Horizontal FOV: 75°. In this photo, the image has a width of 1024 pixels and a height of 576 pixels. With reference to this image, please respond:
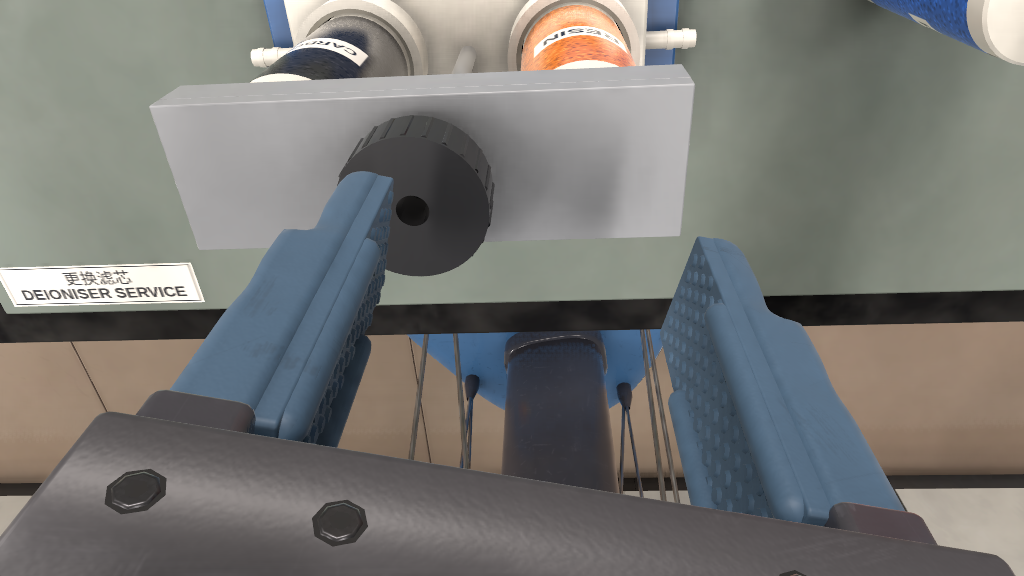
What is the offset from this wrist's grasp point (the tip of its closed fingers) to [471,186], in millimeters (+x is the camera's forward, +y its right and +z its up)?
(16, -16, 19)

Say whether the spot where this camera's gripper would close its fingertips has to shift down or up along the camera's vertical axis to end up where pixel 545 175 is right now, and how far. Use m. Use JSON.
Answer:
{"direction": "up", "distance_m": 0.026}

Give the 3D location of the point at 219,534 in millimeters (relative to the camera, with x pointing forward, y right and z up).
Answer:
(56, -25, -21)

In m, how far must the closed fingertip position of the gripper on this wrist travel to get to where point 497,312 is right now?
0.292

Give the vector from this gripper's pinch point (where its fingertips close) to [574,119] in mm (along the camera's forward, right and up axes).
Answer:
(30, 12, 40)

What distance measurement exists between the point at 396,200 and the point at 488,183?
2.4 cm

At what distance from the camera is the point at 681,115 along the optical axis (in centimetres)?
18.2

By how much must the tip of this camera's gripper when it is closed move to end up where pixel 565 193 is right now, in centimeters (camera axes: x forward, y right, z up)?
(4.2, 1.0, 2.1)

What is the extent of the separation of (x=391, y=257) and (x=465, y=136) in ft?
0.125

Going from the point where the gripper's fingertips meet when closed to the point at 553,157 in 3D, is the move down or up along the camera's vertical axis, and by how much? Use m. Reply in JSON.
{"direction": "up", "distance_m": 0.031}

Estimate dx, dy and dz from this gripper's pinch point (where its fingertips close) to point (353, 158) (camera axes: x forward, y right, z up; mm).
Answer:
(13, -45, 26)

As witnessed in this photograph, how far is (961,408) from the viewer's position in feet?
5.210

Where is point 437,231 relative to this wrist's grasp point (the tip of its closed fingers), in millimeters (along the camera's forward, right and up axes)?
(23, -25, 8)

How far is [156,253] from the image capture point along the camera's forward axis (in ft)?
1.373

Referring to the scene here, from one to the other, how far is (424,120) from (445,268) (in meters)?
0.039

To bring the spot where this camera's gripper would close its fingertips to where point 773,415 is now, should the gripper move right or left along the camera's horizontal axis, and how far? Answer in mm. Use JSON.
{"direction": "right", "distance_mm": 34}

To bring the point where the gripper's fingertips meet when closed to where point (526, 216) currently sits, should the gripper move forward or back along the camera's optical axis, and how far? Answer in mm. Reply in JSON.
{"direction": "forward", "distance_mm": 47}

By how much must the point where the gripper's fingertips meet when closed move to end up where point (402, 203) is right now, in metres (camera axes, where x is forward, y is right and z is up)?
(0.028, -0.035, 0.016)

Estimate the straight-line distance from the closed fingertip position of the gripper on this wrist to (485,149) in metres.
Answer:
0.050

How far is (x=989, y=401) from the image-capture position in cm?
157.4
